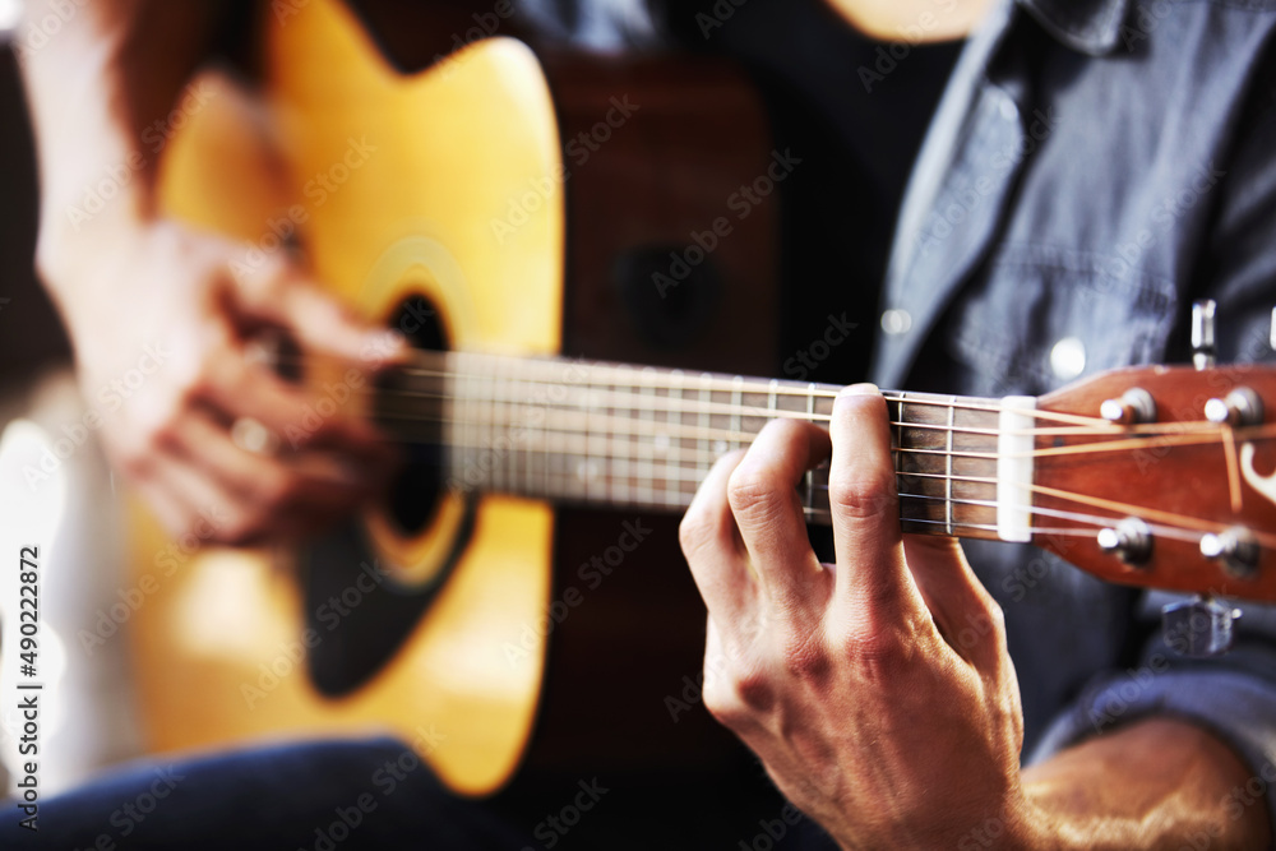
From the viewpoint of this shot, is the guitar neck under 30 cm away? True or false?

False

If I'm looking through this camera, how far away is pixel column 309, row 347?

55.3 cm

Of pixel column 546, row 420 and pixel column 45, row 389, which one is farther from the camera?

Pixel column 45, row 389

